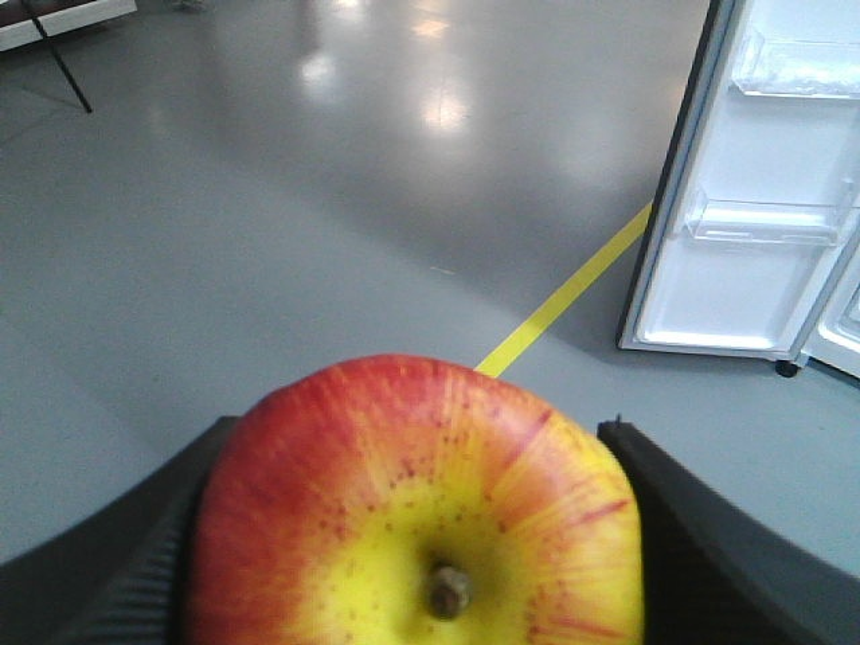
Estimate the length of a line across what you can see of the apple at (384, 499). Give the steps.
Actual size: about 6.0 cm
Edge pixels: (202, 499), (633, 499)
Size in pixels = 633 - 202 = 431 px
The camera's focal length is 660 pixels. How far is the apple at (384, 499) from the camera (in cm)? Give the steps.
Depth = focal length * actual size / size in pixels = 660 * 6.0 / 431 = 9.2 cm
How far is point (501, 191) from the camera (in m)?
2.127
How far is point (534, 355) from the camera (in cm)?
157.1
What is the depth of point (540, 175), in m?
2.200
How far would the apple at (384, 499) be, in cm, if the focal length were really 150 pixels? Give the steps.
Depth = focal length * actual size / size in pixels = 150 * 6.0 / 431 = 2.1 cm
